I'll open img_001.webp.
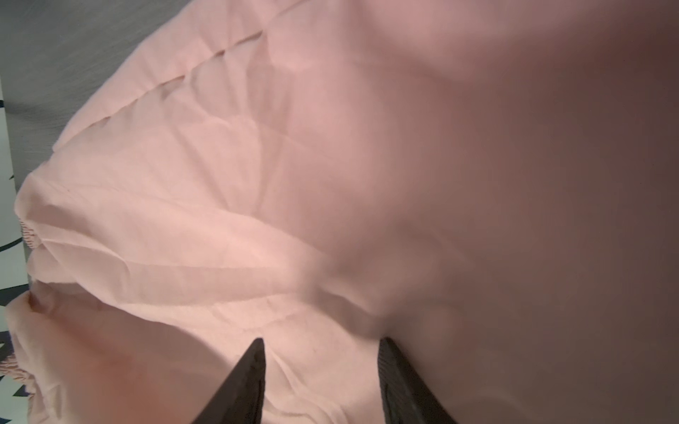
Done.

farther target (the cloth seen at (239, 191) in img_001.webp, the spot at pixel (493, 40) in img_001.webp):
The cloth seen at (239, 191) in img_001.webp
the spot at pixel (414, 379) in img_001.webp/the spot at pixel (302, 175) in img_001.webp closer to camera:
The spot at pixel (414, 379) in img_001.webp
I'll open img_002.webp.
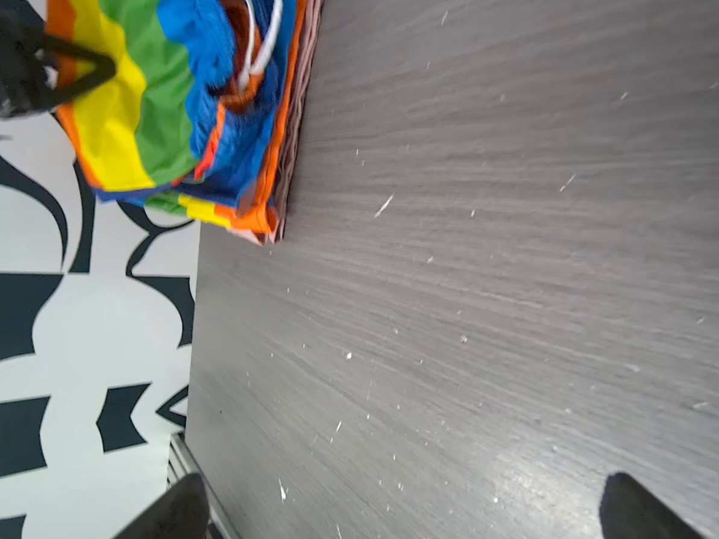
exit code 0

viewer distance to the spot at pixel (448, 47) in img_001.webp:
0.07 m
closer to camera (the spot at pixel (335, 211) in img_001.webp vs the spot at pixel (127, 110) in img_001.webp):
The spot at pixel (335, 211) in img_001.webp
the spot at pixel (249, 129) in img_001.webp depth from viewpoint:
0.09 m
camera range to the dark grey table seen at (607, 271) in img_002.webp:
0.17 m
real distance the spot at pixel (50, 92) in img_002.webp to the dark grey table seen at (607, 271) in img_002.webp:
0.46 m
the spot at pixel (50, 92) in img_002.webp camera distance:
0.39 m
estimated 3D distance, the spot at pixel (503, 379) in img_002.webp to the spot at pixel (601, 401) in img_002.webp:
0.05 m
